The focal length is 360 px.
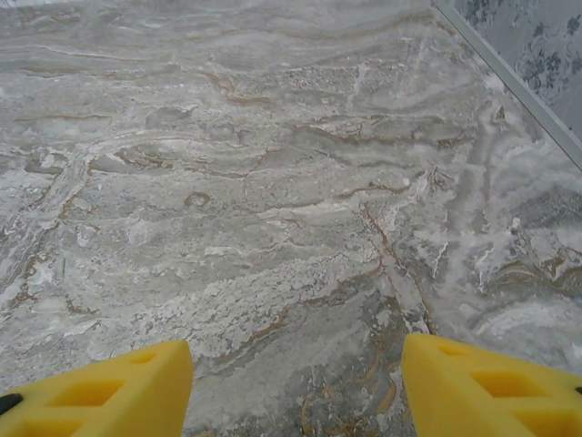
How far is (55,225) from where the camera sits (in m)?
0.20

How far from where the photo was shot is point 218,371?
0.16 meters

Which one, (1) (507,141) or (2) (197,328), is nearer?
(2) (197,328)

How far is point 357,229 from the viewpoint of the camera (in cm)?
19.5

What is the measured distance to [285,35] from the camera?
30.3 cm

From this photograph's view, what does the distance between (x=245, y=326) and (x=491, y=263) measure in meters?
0.13

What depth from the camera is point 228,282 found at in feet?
0.59

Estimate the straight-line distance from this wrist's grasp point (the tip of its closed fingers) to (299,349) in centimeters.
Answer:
7.2

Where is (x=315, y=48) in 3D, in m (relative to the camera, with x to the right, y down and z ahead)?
(0.019, -0.141, 0.292)

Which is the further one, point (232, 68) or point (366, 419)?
point (232, 68)

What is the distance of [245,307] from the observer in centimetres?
17.2

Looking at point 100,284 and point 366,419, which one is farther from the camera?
point 100,284

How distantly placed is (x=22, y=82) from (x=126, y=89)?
83mm

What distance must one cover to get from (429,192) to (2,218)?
0.25 m

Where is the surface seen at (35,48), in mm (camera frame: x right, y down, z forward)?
(-216, -143, 295)

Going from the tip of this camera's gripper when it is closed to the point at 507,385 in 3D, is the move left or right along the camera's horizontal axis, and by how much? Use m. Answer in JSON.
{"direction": "right", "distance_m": 0.043}

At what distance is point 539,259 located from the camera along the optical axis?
0.18 meters

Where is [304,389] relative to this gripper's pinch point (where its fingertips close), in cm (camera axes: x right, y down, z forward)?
(0.4, 3.8, 5.8)

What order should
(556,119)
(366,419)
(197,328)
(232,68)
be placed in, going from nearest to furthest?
(366,419) < (197,328) < (232,68) < (556,119)

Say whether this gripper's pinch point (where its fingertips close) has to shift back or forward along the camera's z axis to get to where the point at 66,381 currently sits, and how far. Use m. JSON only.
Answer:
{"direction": "back", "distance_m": 0.024}

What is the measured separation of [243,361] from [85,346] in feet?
0.24

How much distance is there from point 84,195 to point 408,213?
7.49 inches

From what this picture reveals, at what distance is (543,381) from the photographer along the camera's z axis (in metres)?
0.06

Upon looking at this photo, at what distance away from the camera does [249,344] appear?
162mm

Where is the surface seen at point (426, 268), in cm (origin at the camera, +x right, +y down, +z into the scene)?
(6.9, 2.5, 18.3)

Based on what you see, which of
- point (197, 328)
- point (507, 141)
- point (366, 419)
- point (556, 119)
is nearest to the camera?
point (366, 419)

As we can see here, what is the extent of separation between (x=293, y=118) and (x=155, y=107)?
0.326 ft
